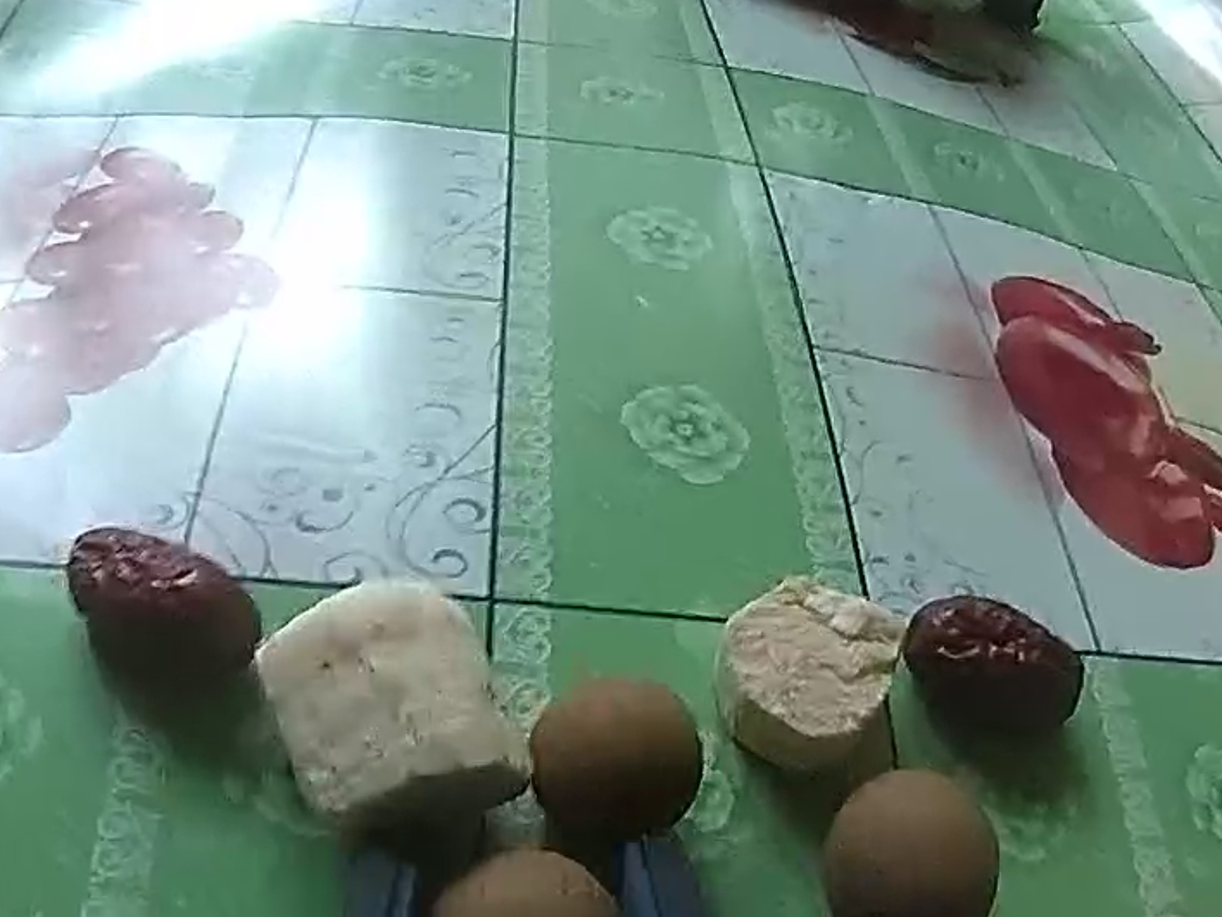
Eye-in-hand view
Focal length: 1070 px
### Is the x-value of the brown ball near (x=611, y=746) larger than that of the small round brown fruit near (x=908, y=857) in the image?
no

### If the small round brown fruit near (x=908, y=857)'s image x-coordinate (increasing rightward) were mistakenly reported using the brown ball near (x=611, y=746)'s, would the value be too large or too small?
too small

